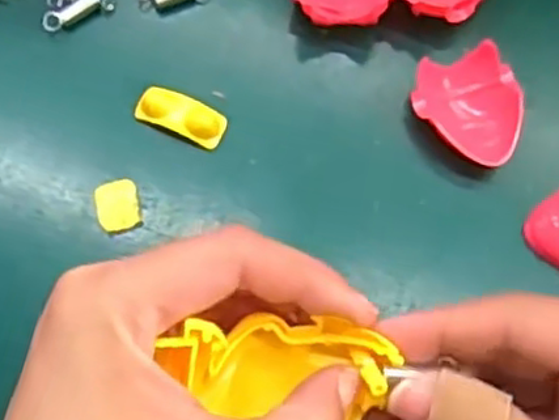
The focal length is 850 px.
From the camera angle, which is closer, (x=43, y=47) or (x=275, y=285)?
(x=275, y=285)

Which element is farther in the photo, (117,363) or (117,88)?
(117,88)

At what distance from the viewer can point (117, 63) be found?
1.057 ft

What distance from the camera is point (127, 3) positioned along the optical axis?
1.078 feet

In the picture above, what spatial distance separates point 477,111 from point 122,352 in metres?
0.170

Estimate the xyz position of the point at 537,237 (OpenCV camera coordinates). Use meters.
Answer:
(0.092, 0.010, 0.300)

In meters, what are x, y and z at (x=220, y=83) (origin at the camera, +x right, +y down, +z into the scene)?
(-0.023, -0.049, 0.323)

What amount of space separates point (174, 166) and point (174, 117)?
0.71 inches

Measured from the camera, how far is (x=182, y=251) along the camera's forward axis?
8.43 inches

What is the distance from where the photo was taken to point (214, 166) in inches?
12.22

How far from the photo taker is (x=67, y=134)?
31.3cm

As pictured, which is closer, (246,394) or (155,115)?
(246,394)

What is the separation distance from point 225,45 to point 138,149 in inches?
2.19

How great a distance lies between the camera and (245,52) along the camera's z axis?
330mm

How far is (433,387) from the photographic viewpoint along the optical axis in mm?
219

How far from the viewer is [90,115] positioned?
12.41 inches

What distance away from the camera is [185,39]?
0.328 metres

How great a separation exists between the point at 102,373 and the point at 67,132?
0.443ft

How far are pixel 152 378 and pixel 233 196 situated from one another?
0.115 meters

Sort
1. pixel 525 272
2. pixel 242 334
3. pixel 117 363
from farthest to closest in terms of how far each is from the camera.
pixel 525 272 > pixel 242 334 > pixel 117 363

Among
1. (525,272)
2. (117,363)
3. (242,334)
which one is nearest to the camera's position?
(117,363)

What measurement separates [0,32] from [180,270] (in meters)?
0.162

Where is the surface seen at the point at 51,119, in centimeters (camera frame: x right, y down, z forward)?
(-8.4, -3.3, 31.4)
